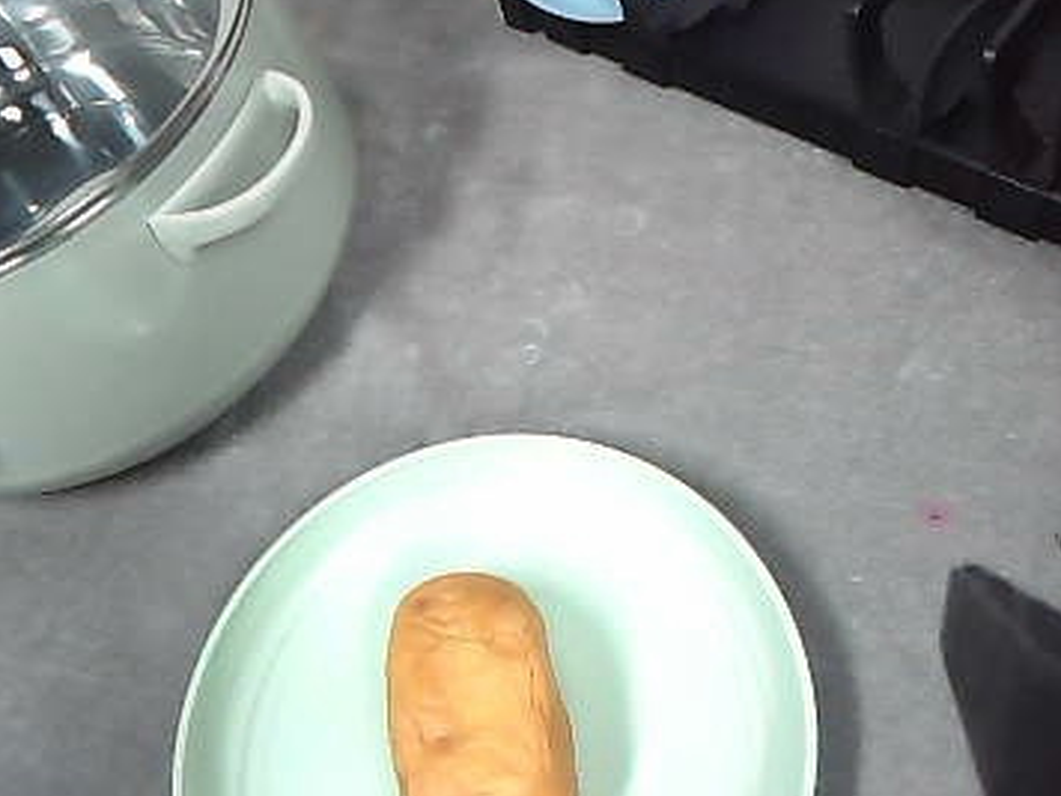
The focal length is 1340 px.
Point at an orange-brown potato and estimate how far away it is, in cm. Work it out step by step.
Location: (478, 719)
Endpoints: (390, 743), (565, 708)
Span in pixels = √((565 - 390)² + (743 - 708)²) = 178 px
Actual span ≈ 5.1 cm
Distance from the camera = focal length · actual span / span in pixels = 1340 · 5.1 / 178 = 38.4 cm
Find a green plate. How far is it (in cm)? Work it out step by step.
Location: (683, 681)
Endpoints: (183, 722), (815, 722)
Span in pixels = 815 - 183 = 632 px
Actual span ≈ 19.8 cm
Distance from the camera = focal length · actual span / span in pixels = 1340 · 19.8 / 632 = 42.0 cm
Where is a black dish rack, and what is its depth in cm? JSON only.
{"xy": [1014, 84], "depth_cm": 47.3}
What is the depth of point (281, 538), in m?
0.501
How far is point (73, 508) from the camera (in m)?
0.533
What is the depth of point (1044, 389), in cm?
45.6
